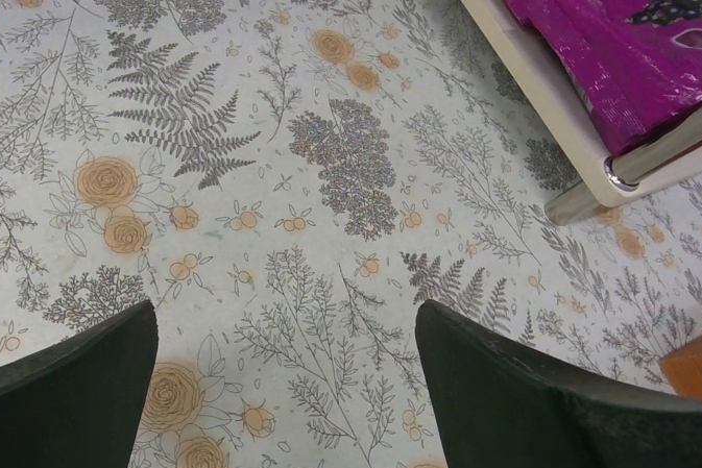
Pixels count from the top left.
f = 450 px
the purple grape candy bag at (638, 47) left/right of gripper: right
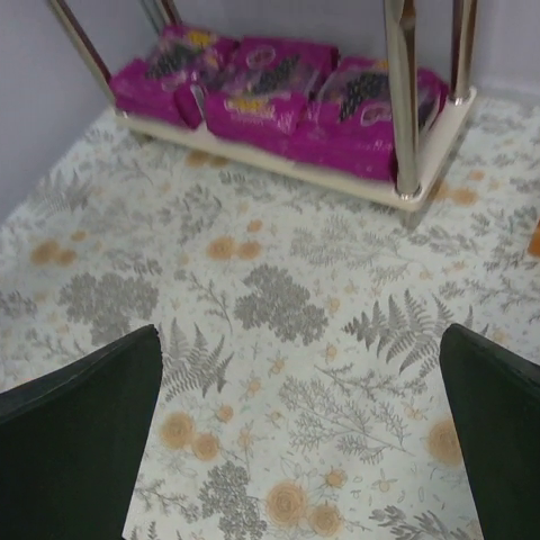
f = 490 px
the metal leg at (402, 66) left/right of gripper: right
